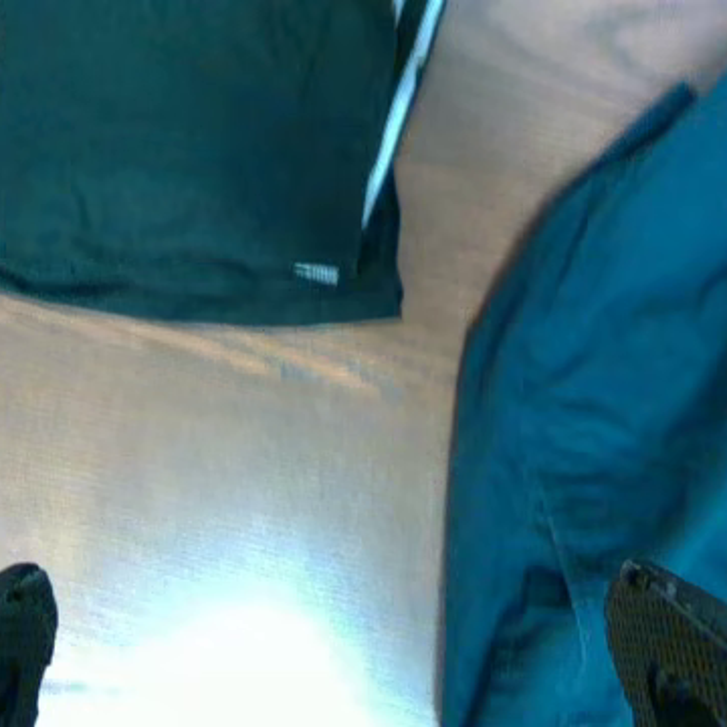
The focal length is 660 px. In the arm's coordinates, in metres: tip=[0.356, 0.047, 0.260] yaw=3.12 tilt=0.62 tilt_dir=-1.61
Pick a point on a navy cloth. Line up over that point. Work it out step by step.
Navy cloth: pixel (717, 414)
Going straight down, the gripper lands at: (323, 506)
Error right in the image ≈ 0.219 m
Error up in the image ≈ 0.054 m
Image right, in the arm's axes = (cos(yaw), sin(yaw)) = (cos(3.12), sin(3.12)) = (-1.000, 0.022)
Image up, in the arm's axes = (-sin(yaw), cos(yaw)) = (-0.022, -1.000)
Move = error right * image right + error up * image up = 0.219 * (-1.000, 0.022) + 0.054 * (-0.022, -1.000) = (-0.220, -0.049) m
Goal = tip + move = (0.356, 0.047) + (-0.220, -0.049) = (0.136, -0.002) m
Distance to move = sqrt((-0.220)^2 + (-0.049)^2) = 0.225 m
Lined up already (within 0.02 m)? 0.225 >= 0.02, so no
